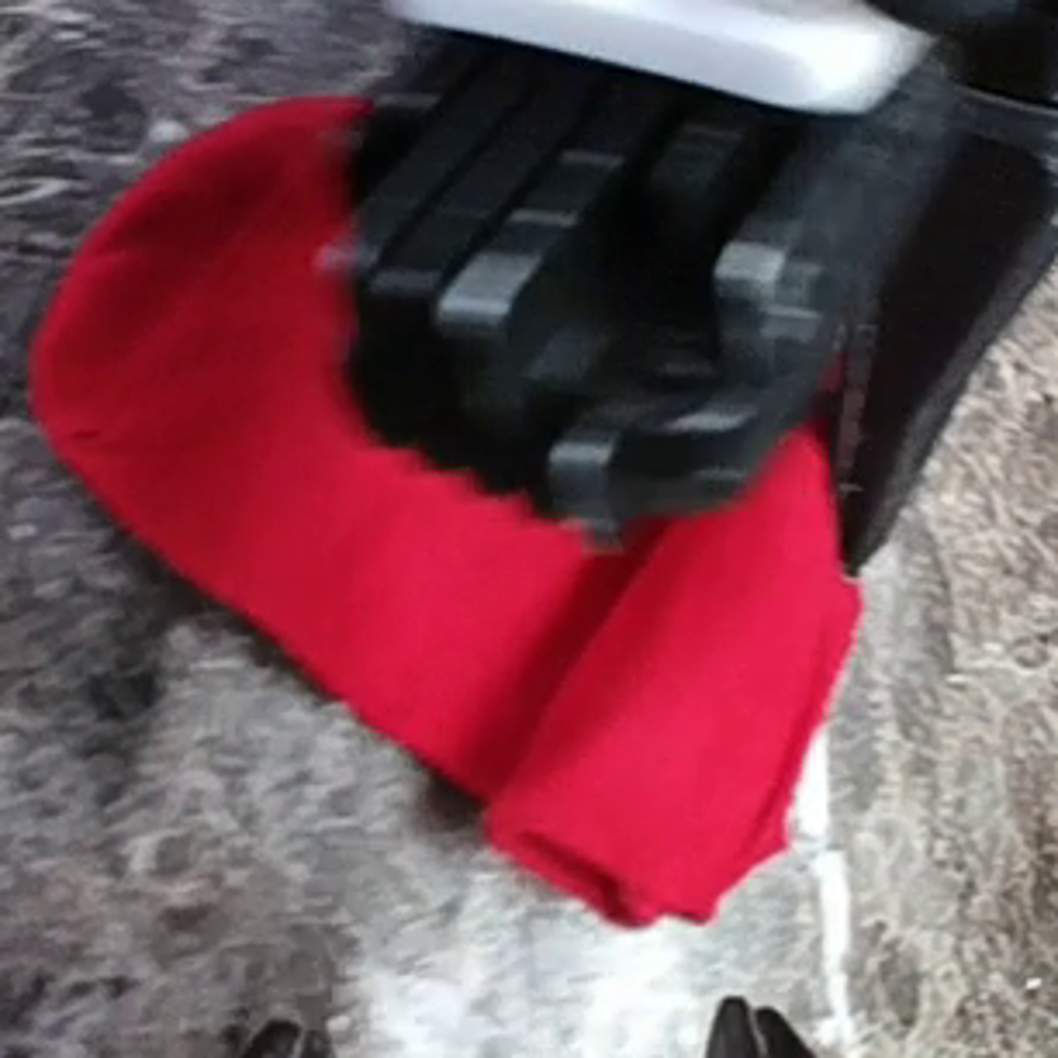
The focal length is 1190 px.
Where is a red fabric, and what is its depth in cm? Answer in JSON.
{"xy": [630, 703], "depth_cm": 14.5}
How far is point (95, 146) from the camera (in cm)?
17.6
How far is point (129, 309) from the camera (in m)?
0.160
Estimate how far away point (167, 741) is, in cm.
15.2
